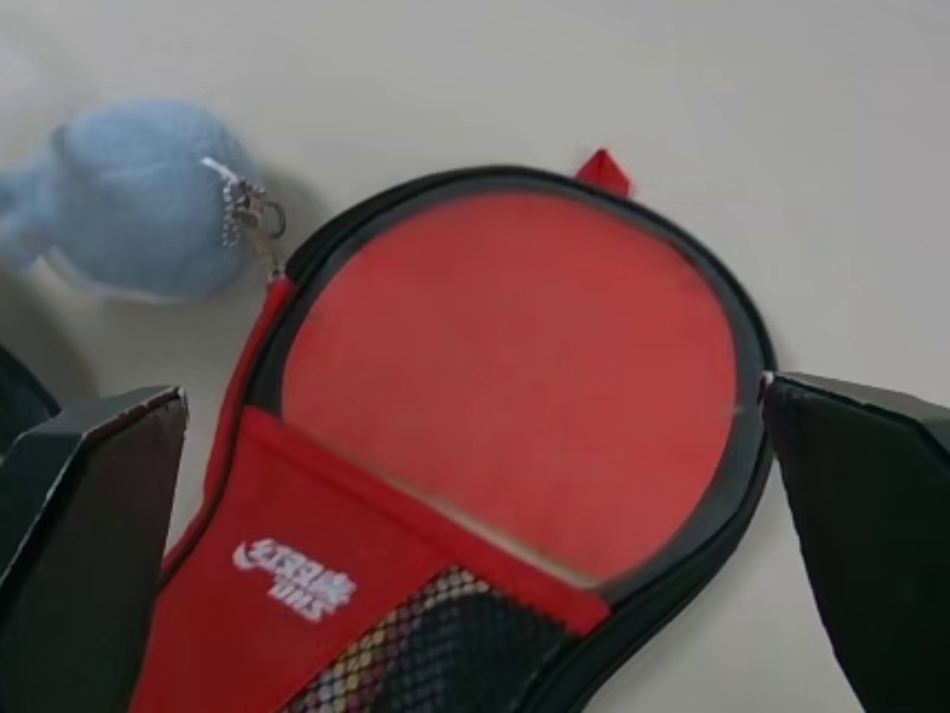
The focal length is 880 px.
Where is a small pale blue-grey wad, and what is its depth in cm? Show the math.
Pixel: (127, 198)
Endpoints: (48, 258), (246, 151)
Size in pixels = sqrt((246 - 48)**2 + (258 - 151)**2) = 225 px
Actual size ~ 7.8 cm
Distance from the camera = focal length * actual size / size in pixels = 880 * 7.8 / 225 = 30.5 cm
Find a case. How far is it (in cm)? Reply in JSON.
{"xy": [450, 494], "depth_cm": 27.1}
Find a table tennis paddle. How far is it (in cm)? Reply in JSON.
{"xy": [510, 366], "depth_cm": 29.7}
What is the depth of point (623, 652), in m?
0.24
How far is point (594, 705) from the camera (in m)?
0.25
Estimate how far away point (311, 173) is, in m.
0.36
